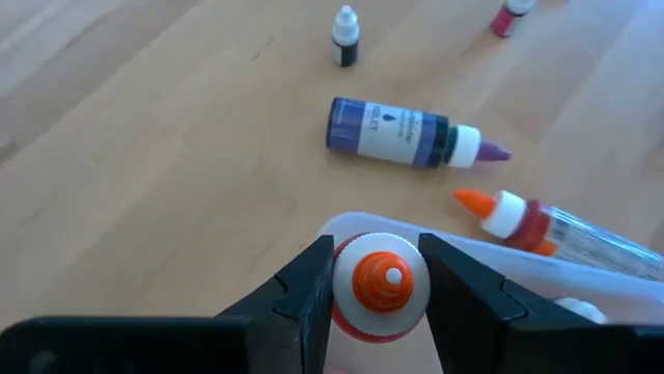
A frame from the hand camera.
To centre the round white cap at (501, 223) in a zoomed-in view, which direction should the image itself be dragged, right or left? left
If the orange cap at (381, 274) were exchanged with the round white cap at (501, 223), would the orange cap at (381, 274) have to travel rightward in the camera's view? yes
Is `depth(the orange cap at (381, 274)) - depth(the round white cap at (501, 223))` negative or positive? negative
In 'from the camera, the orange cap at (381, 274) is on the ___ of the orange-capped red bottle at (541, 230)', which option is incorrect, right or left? right
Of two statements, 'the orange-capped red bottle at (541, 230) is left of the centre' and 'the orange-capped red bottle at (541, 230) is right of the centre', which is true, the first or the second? the second
